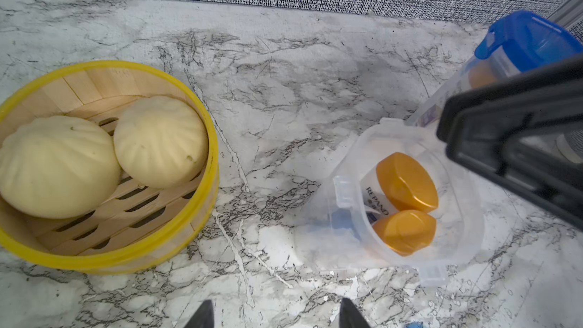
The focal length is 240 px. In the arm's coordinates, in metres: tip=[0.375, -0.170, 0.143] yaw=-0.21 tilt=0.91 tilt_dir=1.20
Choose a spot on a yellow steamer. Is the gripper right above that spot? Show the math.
Yellow steamer: pixel (93, 260)
Where the gripper would land: (242, 299)
Offset right in the picture ≈ -0.099 m
Offset up in the picture ≈ 0.023 m
Picture right, in the arm's axes = (cos(yaw), sin(yaw)) = (cos(-0.21), sin(-0.21)) = (0.978, -0.208)
Picture up, in the arm's axes = (-sin(yaw), cos(yaw)) = (0.208, 0.978)
Move = offset right × picture right + offset up × picture up = -0.099 × (0.978, -0.208) + 0.023 × (0.208, 0.978) = (-0.092, 0.043) m
Goal = tip + move = (0.375, -0.170) + (-0.092, 0.043) = (0.283, -0.127) m
Length of the move = √((-0.092)² + 0.043²) = 0.102 m
Lined up (within 0.02 m)? 0.102 ≥ 0.02, so no
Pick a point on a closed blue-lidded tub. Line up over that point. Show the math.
Closed blue-lidded tub: pixel (527, 42)
Where the gripper would land: (242, 299)
Offset right in the picture ≈ 0.206 m
Offset up in the picture ≈ 0.176 m
Picture right, in the arm's axes = (cos(yaw), sin(yaw)) = (cos(-0.21), sin(-0.21)) = (0.978, -0.208)
Picture up, in the arm's axes = (-sin(yaw), cos(yaw)) = (0.208, 0.978)
Move = offset right × picture right + offset up × picture up = 0.206 × (0.978, -0.208) + 0.176 × (0.208, 0.978) = (0.238, 0.129) m
Goal = tip + move = (0.375, -0.170) + (0.238, 0.129) = (0.613, -0.041) m
Length of the move = √(0.238² + 0.129²) = 0.271 m
Lined up to begin with (within 0.02 m)? 0.271 ≥ 0.02, so no
